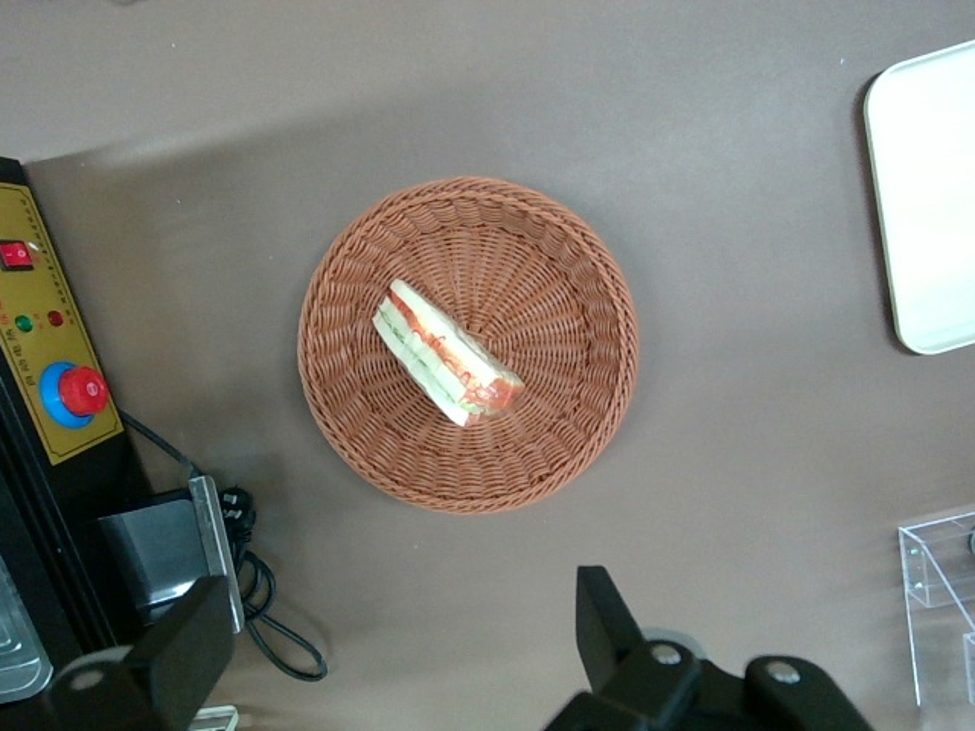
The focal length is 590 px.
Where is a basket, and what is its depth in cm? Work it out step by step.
Position in the image: (564, 442)
Edge pixels: (297, 345), (637, 345)
Span in pixels = 637 - 297 = 340 px
Physical span ~ 29.1 cm
Distance from the camera = focal length * physical span / span in pixels = 590 * 29.1 / 340 = 50.5 cm
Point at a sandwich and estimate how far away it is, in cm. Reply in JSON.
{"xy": [450, 364], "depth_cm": 45.3}
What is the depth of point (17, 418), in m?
0.442
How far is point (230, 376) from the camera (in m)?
0.567
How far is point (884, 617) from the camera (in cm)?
62.7
